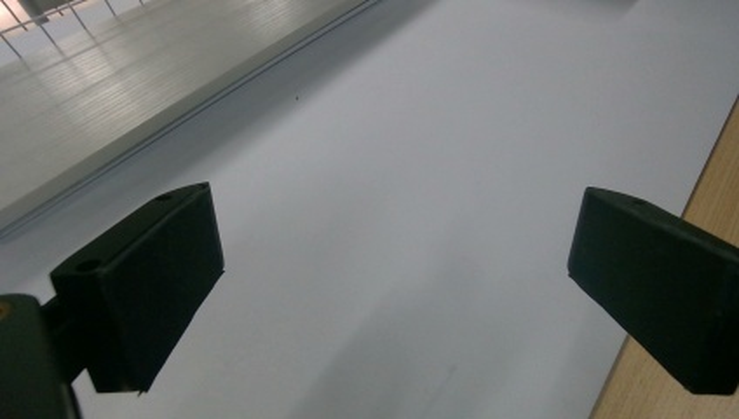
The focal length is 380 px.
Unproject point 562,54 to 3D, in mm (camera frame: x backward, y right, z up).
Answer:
(-262, 134, 108)

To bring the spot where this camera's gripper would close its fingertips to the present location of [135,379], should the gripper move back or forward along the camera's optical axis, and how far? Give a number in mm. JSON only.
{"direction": "back", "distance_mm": 46}

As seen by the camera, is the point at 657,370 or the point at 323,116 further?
the point at 323,116

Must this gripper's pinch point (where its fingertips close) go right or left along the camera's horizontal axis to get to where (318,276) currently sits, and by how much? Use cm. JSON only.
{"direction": "left", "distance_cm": 3.3}

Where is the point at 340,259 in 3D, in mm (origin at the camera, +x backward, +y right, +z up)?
(-174, -13, -23)

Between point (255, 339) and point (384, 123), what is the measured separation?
0.464 feet

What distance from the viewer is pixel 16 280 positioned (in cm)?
17.9

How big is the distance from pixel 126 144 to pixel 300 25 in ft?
0.481

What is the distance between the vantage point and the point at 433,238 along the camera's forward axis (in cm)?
17.8

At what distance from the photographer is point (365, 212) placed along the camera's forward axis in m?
0.190

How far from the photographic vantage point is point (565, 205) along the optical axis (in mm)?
185

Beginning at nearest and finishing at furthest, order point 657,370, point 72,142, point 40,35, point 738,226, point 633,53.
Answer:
1. point 657,370
2. point 738,226
3. point 72,142
4. point 633,53
5. point 40,35

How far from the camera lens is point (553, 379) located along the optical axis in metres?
0.138

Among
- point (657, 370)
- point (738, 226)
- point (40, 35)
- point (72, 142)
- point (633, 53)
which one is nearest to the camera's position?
point (657, 370)

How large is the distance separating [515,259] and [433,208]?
0.045m

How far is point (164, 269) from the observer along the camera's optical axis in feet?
0.242

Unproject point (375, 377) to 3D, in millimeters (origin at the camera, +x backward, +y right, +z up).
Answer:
(-142, 2, -63)

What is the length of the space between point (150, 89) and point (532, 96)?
24.3cm

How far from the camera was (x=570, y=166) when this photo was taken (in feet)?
0.655

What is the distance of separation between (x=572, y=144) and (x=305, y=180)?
0.489 feet

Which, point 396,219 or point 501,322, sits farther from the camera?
point 396,219

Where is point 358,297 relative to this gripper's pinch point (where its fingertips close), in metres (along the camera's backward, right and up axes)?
(-0.050, -0.015, -0.036)

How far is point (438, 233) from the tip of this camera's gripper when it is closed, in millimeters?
72

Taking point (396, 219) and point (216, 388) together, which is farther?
point (396, 219)

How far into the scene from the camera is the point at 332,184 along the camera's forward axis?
20.3 cm

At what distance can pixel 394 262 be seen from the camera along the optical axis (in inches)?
6.75

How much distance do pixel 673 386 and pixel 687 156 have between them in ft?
0.419
